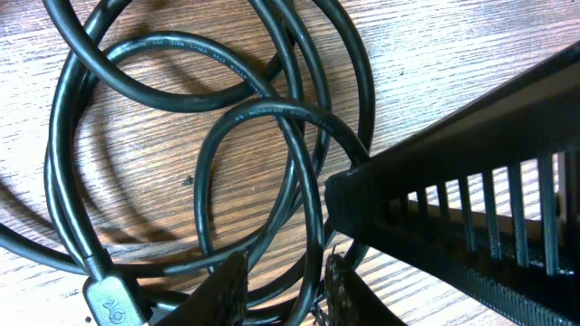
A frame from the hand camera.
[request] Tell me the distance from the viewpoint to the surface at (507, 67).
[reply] 0.158 m
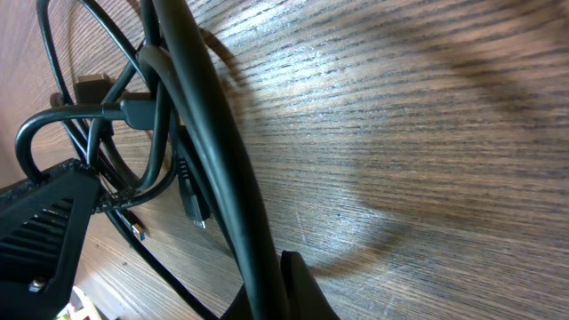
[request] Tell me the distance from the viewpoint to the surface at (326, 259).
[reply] 0.123 m
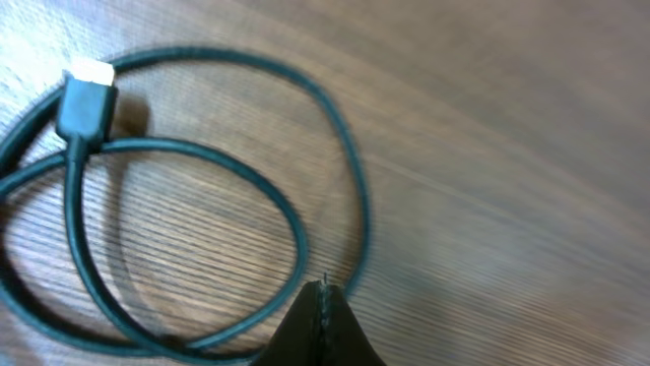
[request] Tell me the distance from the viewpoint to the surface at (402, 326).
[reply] 0.169 m
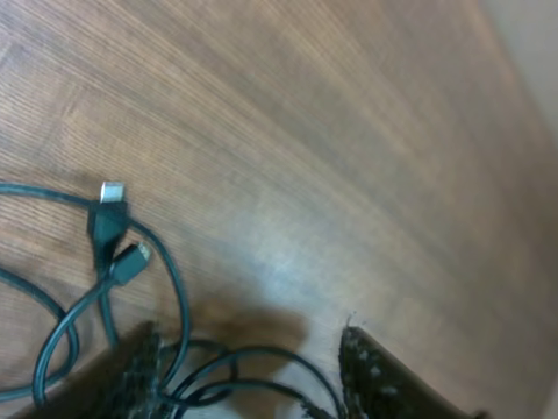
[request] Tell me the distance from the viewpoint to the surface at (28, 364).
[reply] 0.202 m
